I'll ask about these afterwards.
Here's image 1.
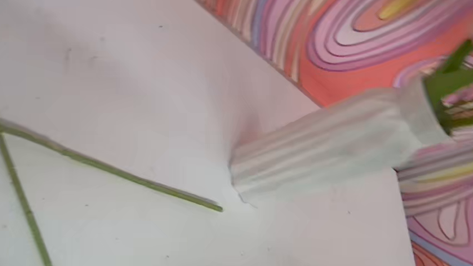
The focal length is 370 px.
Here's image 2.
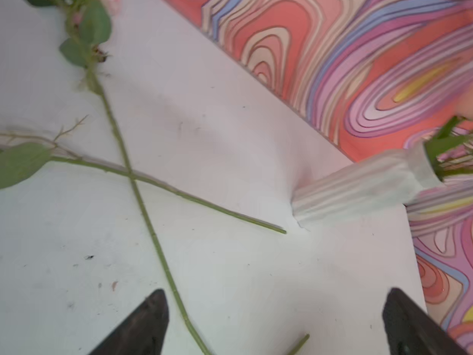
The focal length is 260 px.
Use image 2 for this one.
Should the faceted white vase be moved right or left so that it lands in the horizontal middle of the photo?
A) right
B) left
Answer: B)
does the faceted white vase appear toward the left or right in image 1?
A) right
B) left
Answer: A)
